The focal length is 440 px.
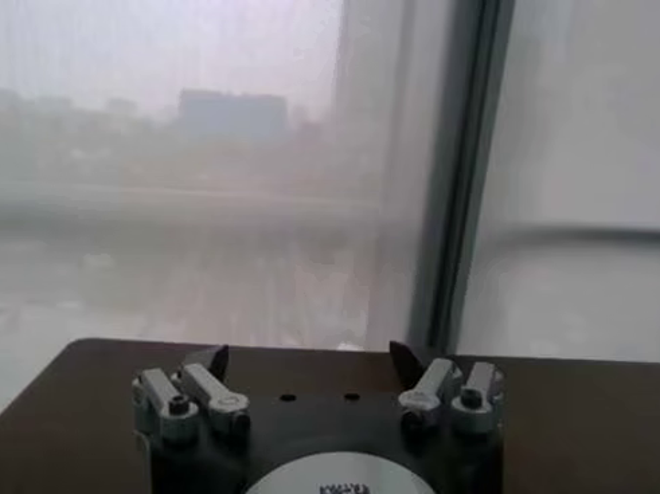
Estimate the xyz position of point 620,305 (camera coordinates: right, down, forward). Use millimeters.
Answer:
(510, 103, 817)

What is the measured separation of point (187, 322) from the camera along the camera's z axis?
755 mm

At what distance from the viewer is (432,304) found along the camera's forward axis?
803mm

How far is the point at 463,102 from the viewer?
709 mm

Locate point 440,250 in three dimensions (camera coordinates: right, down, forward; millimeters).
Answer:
(187, 6, 776)

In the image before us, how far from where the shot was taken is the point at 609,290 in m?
0.806

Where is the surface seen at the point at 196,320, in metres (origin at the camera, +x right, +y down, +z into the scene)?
(-0.234, 0.128, 0.756)

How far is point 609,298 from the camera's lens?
81.1 centimetres

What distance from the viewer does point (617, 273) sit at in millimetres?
796

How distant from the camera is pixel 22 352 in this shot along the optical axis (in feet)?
2.392

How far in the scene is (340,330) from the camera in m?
0.794

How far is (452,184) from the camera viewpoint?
746 mm
